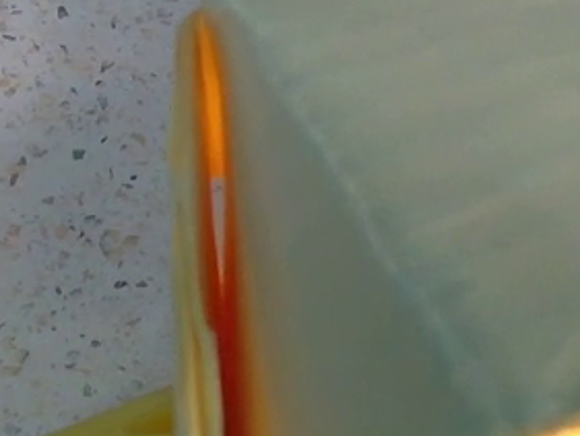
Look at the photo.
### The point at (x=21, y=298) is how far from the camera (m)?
0.177 meters.

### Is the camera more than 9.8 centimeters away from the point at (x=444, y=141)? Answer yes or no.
No.

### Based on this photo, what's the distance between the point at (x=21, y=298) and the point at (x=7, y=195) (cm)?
2.5 centimeters.

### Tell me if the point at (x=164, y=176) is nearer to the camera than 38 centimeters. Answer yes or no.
Yes.

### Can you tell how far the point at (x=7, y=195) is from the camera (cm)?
18.4 centimeters.

